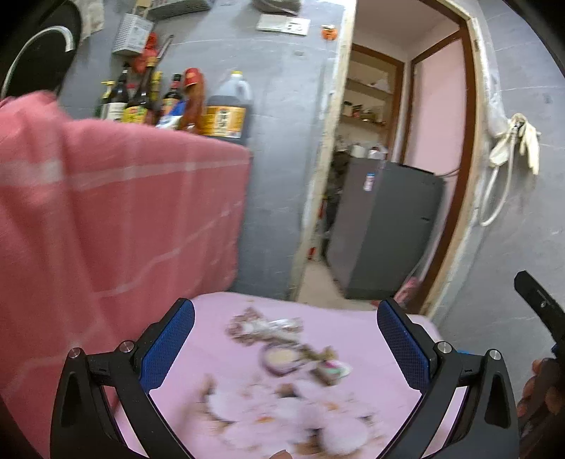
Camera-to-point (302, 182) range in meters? 0.680 m.
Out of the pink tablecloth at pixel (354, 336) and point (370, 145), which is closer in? The pink tablecloth at pixel (354, 336).
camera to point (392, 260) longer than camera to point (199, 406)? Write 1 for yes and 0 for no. 1
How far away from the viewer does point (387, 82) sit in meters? 1.562 m.
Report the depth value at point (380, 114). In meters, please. 1.715 m.
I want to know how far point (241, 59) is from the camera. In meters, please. 0.524 m.
